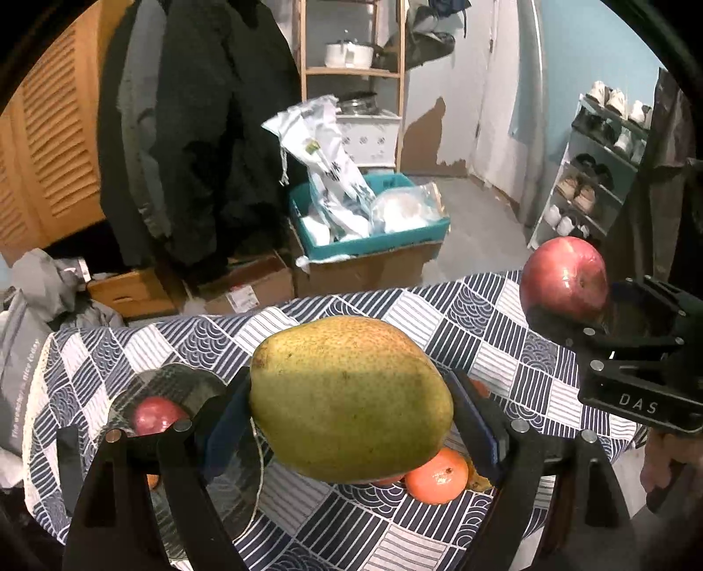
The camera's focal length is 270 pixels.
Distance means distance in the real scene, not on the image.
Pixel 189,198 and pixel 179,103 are 203 millimetres apart.
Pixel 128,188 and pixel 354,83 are 843 millimetres apart.
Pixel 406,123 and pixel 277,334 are 1743 millimetres apart.
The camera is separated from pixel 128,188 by 406 millimetres.
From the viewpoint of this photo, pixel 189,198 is 452 millimetres away.
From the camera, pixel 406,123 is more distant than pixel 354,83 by 626 millimetres.
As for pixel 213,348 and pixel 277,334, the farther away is pixel 213,348.
